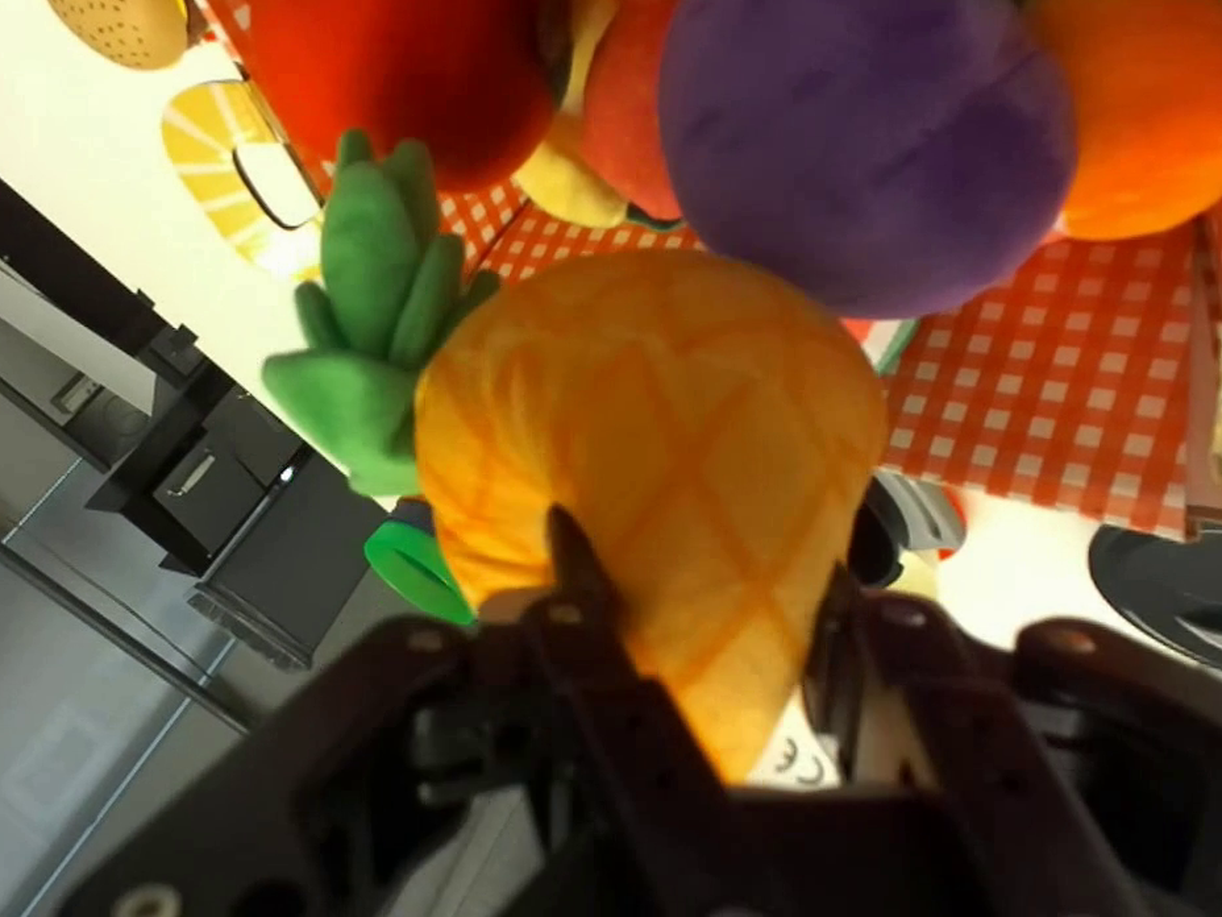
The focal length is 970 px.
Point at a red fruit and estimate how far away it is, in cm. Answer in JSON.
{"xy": [423, 73], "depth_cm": 20.6}
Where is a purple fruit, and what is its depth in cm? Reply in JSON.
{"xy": [859, 141], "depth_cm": 15.1}
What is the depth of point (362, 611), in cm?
262.9
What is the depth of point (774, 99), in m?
0.156
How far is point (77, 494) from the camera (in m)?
2.592
